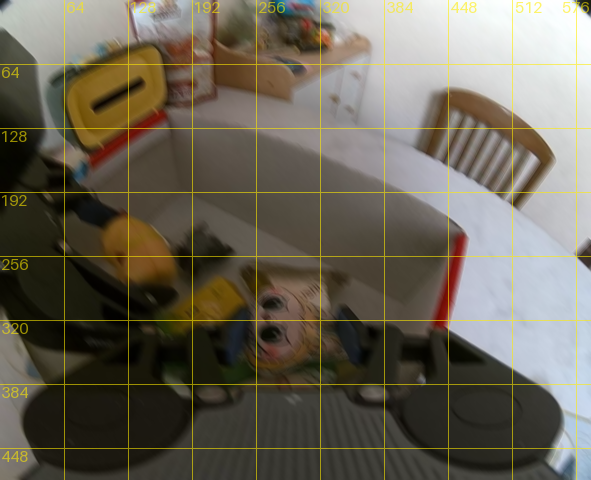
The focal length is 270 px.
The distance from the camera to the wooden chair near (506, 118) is 614 mm.
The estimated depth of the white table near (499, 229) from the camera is 316 mm.
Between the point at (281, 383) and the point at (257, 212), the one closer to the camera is the point at (281, 383).
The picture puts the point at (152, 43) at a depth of 302 mm.
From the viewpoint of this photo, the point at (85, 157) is 302 mm away.
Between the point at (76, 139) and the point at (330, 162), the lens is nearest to the point at (330, 162).
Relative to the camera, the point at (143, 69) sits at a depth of 322 mm.
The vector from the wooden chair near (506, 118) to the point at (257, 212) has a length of 885 mm.
